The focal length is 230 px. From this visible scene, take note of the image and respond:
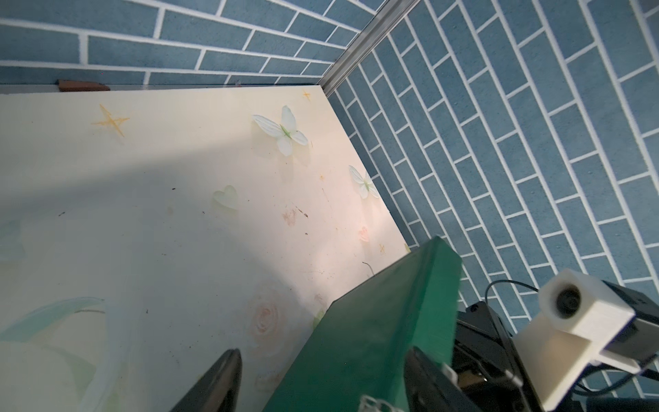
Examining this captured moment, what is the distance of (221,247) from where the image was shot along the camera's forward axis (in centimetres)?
28.3

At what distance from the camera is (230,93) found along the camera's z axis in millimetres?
375

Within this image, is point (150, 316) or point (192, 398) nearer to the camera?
point (192, 398)

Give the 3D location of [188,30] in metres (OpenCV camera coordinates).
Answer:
(-0.154, -0.207, 0.267)

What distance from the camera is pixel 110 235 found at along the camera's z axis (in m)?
0.22

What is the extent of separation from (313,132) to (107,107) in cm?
32.8

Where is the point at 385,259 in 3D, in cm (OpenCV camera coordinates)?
(14.5, 8.2, 52.6)

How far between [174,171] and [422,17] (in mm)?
523

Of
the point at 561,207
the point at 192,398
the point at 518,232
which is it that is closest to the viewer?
the point at 192,398

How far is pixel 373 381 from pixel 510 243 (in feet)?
1.92

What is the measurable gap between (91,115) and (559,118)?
68.4 centimetres

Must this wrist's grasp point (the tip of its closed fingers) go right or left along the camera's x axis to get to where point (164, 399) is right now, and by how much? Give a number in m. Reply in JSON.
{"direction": "left", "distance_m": 0.140}

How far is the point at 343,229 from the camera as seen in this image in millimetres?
456

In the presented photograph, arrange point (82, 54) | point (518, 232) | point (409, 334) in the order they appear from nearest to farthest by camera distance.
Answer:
point (409, 334)
point (82, 54)
point (518, 232)

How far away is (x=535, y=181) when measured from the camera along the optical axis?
1.502ft

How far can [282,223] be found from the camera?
36.0 cm

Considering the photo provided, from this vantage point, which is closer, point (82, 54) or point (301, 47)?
point (82, 54)

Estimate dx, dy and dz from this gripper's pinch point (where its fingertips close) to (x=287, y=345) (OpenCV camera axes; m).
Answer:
(-0.044, 0.100, 0.202)

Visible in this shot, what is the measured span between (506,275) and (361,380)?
0.62 metres

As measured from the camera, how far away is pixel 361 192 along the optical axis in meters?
0.54

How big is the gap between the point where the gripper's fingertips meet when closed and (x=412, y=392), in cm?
3.6

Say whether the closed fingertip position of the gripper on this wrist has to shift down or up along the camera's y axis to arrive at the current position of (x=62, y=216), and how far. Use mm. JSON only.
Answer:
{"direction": "up", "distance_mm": 55}

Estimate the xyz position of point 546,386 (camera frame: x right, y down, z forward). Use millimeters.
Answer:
(152, 104, 155)

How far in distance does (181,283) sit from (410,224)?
564mm

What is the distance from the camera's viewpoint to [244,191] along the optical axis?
1.086ft

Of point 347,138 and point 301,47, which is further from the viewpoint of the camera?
point 347,138

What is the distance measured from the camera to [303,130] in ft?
1.54
